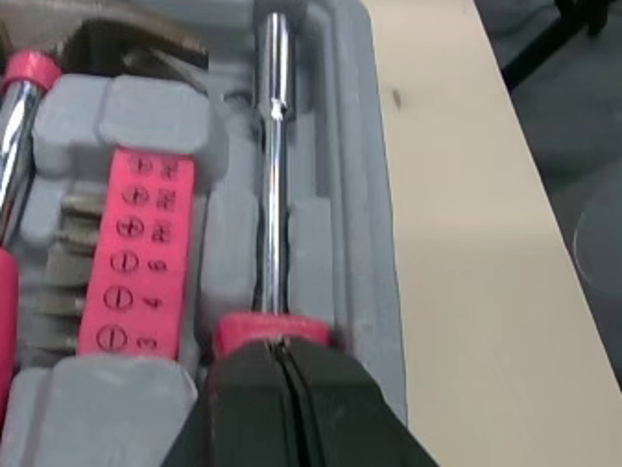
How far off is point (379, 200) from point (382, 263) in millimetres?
15

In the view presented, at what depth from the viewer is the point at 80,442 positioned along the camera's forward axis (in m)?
0.09

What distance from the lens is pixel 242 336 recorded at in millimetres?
109

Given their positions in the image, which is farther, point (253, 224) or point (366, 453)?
point (253, 224)

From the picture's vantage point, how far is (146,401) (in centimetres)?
9.8

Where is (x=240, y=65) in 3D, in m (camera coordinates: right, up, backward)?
(-0.016, 0.038, -0.166)

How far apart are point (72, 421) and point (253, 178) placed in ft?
0.20

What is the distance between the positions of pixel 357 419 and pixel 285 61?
103mm

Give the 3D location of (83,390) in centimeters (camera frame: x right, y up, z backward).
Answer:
(-3.2, -2.2, -9.7)

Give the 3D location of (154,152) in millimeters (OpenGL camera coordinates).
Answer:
(-29, 15, -130)

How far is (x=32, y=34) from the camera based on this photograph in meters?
0.15

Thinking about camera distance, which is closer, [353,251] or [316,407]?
[316,407]

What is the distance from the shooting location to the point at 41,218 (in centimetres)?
12.4

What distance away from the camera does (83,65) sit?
157mm

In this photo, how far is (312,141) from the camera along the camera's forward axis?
0.477ft

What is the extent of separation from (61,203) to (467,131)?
0.306 feet

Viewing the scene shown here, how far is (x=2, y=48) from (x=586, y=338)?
131mm

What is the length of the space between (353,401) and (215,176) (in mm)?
70

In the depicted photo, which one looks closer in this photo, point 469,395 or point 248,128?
point 469,395

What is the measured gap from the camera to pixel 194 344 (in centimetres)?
11.4

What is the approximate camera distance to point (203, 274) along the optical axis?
4.63 inches

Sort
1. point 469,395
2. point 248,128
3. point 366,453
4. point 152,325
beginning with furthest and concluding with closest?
point 248,128
point 469,395
point 152,325
point 366,453

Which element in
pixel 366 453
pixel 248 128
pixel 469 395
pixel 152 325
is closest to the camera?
pixel 366 453
